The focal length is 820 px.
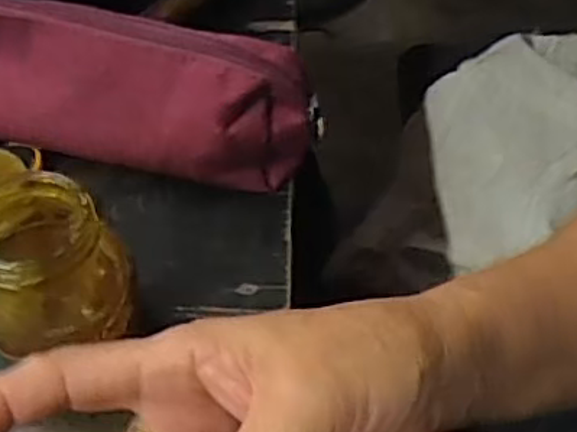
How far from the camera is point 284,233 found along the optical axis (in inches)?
16.48

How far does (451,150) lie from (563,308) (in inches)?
17.36

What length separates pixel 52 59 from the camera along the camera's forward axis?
418mm

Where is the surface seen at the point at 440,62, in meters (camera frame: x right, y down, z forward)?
(0.154, -0.155, 0.869)

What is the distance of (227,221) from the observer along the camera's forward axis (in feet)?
1.385

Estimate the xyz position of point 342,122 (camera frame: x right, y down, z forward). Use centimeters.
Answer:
(9.8, -17.3, 156.0)

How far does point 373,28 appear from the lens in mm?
1694

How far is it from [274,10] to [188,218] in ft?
0.584

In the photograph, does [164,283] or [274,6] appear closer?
[164,283]

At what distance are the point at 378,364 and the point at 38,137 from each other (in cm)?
26.5

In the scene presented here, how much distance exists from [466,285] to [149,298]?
168mm

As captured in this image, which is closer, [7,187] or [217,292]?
[7,187]

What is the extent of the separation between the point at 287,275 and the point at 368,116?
47.45 inches

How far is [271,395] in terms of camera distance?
0.757 ft

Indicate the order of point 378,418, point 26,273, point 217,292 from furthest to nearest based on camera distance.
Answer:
point 217,292 > point 26,273 > point 378,418

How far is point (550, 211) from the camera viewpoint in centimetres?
67.2

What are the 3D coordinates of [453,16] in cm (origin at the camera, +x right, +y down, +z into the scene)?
(33.3, -40.3, 173.8)

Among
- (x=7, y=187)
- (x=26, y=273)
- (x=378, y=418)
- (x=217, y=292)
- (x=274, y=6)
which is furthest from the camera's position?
(x=274, y=6)

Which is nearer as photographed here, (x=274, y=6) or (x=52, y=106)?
(x=52, y=106)

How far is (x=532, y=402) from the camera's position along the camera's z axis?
0.300 m

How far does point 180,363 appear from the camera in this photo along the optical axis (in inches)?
9.64

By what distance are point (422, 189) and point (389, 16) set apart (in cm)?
105.4

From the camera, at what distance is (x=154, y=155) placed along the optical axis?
1.359 feet
